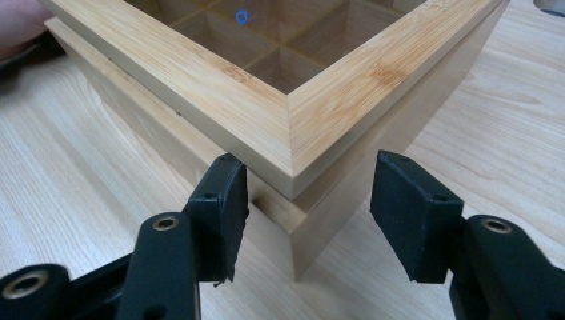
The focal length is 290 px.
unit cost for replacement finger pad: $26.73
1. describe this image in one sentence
A wrist-camera view of two black gripper fingers on either side of the corner of a light wooden box with a clear-topped, divided lid, on a pale wood-grain surface.
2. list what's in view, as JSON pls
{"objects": ["wooden box with compartments", "two black gripper fingers", "pale wood-grain surface", "small blue ring-shaped mark or item", "blurry pinkish shape at the upper left edge", "partial metallic-looking item at the upper right edge"]}
3. What depth would a depth sensor at the camera report for pixel x=52, y=268?
5.4 cm
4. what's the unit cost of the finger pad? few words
$26.73 each
5. The box at x=267, y=114 closer than 20 cm to the lens?
yes
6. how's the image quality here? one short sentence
It's evenly lit and clear enough to see the wood grain, though a bit soft.
7. Tell me how far into the scene pixel x=423, y=34 sits, measured from the camera.
12.0 cm
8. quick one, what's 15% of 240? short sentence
15% of 240 is 36.
